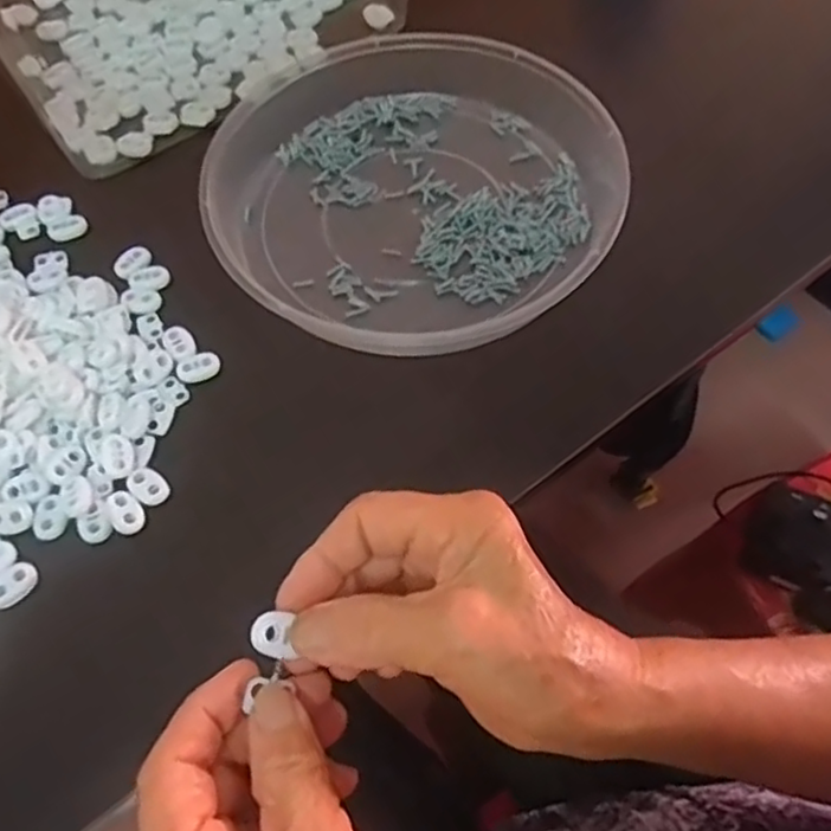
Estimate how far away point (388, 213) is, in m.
0.438
